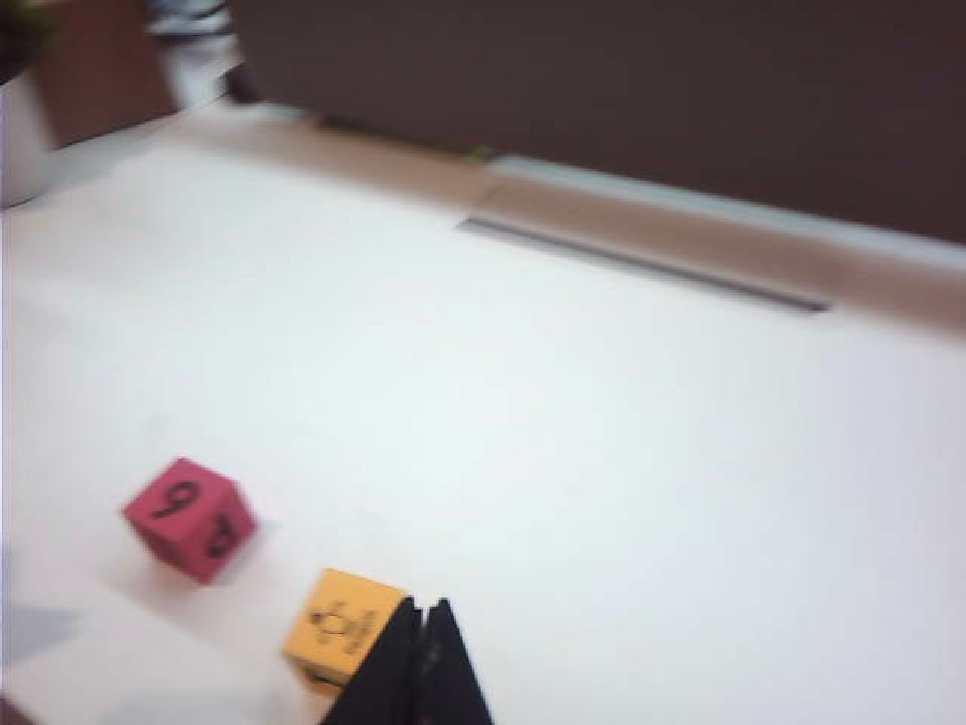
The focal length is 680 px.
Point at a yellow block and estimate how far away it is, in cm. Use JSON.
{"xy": [343, 618], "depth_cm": 36.9}
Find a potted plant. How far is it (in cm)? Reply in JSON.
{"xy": [24, 23], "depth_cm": 76.9}
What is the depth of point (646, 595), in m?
0.423
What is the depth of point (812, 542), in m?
0.447
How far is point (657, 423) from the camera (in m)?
0.536
